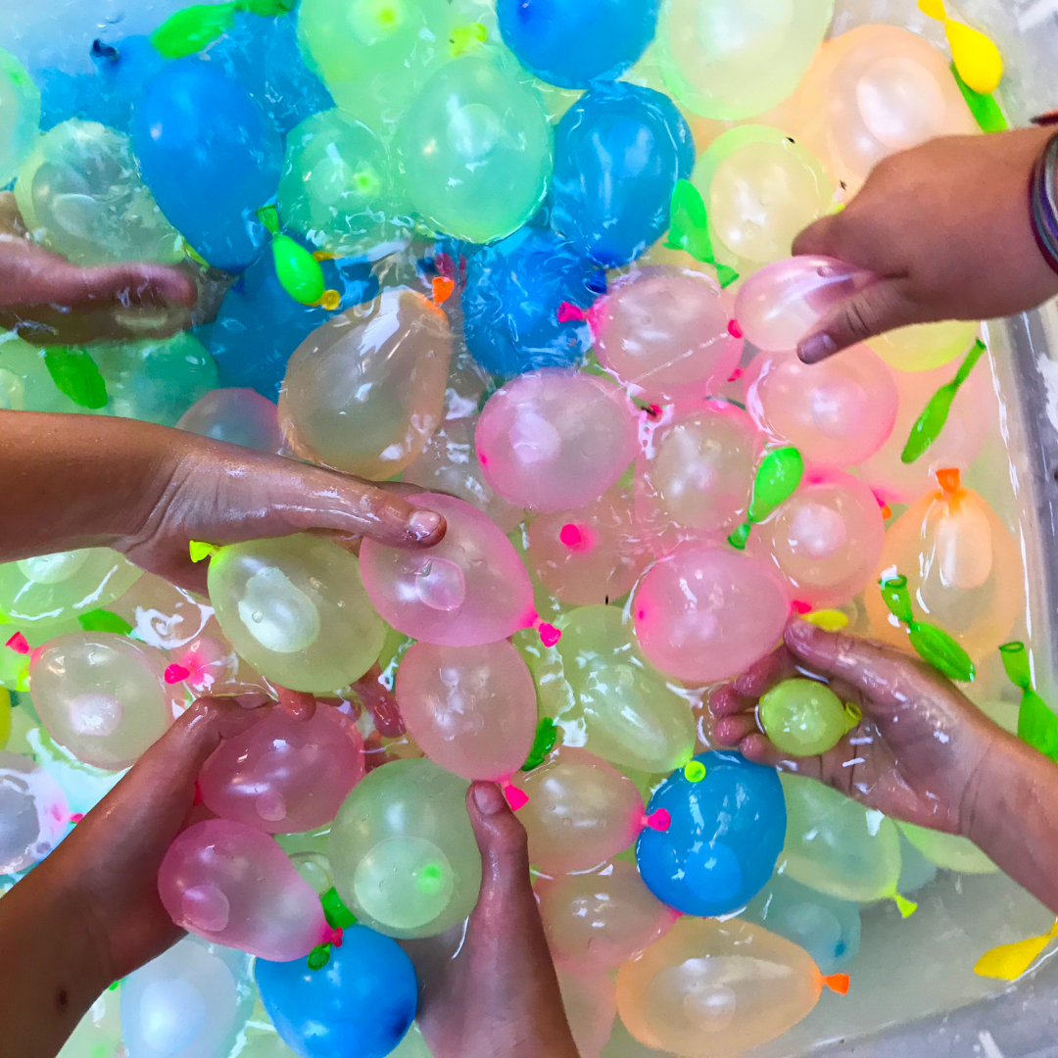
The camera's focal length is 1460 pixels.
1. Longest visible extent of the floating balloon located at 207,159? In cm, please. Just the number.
8.6
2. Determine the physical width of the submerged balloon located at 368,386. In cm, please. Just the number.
6.0
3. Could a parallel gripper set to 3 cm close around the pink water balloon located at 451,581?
no
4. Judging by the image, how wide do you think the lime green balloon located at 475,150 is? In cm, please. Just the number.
6.0
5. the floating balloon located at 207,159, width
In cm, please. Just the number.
5.5
